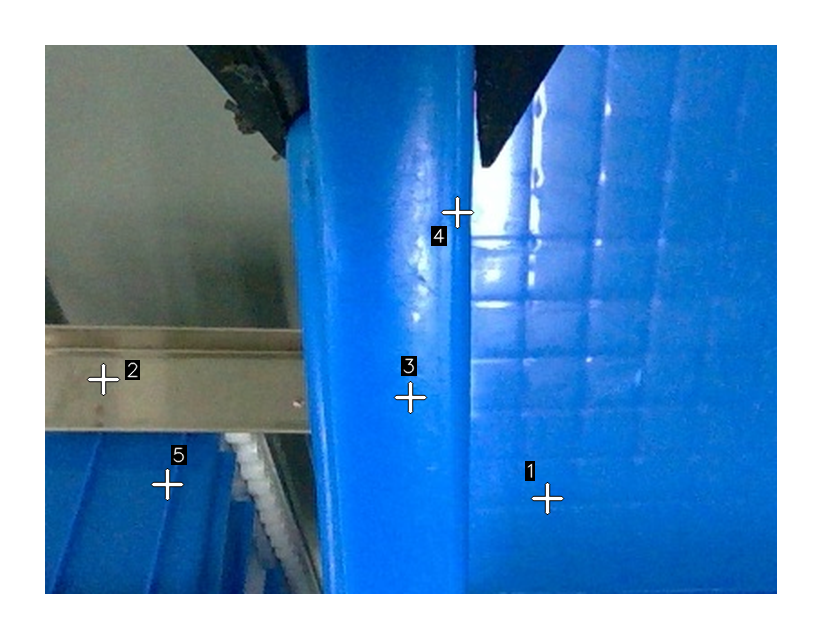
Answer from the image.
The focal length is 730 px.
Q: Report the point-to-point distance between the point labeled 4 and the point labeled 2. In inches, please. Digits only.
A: 24.5
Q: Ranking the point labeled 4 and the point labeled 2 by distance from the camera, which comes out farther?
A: point labeled 2
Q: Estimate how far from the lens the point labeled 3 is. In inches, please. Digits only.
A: 3.2
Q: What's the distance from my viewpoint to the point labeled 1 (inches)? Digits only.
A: 10.8
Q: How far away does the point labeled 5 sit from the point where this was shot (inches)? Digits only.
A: 23.1
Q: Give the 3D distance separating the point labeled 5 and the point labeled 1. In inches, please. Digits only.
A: 15.8
